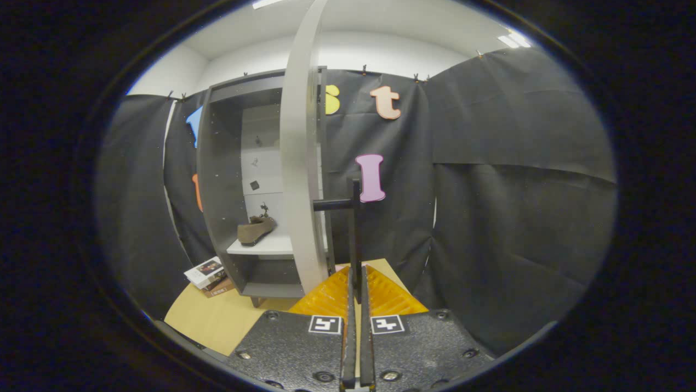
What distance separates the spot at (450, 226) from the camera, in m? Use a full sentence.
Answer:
The spot at (450, 226) lies at roughly 0.897 m from the camera.
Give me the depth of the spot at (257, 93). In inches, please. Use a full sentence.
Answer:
The depth of the spot at (257, 93) is 15.8 in.
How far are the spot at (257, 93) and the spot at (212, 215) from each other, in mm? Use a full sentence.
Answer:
Measured point to point, the spot at (257, 93) and the spot at (212, 215) are 447 mm apart.
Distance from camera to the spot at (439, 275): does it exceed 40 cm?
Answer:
yes
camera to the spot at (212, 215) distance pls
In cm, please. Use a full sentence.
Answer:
Along the camera's viewing axis, the spot at (212, 215) is 41.4 cm out.
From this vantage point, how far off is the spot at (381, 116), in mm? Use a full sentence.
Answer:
Measured from the camera, the spot at (381, 116) is 918 mm away.
